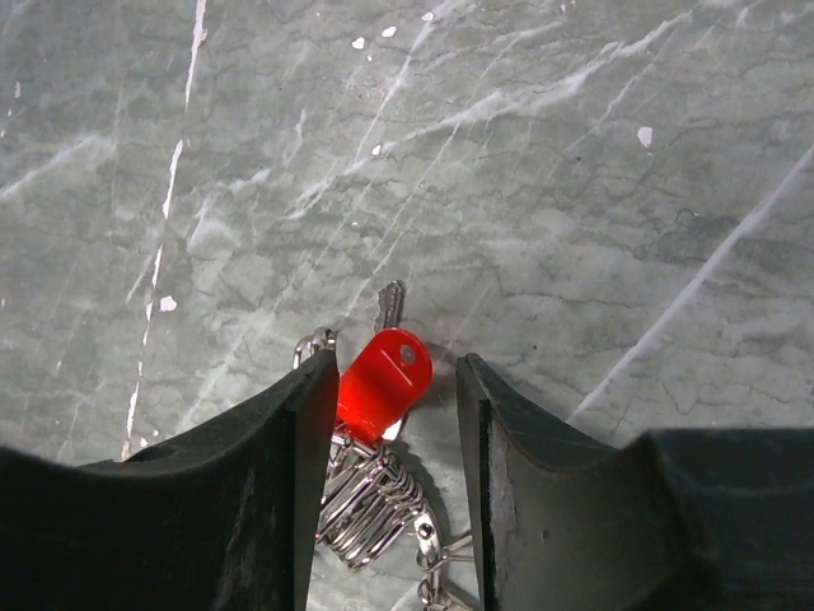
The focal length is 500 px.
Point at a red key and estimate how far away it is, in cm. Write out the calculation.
Pixel: (388, 376)
Endpoints: (355, 360), (408, 407)
Apparent size = √((408 − 355)² + (407 − 360)²) = 71 px
Real size ≈ 2.1 cm
Distance = focal length × real size ÷ apparent size = 500 × 2.1 ÷ 71 = 14.8 cm
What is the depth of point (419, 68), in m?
0.154
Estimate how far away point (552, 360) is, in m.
0.144
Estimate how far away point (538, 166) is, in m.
0.143
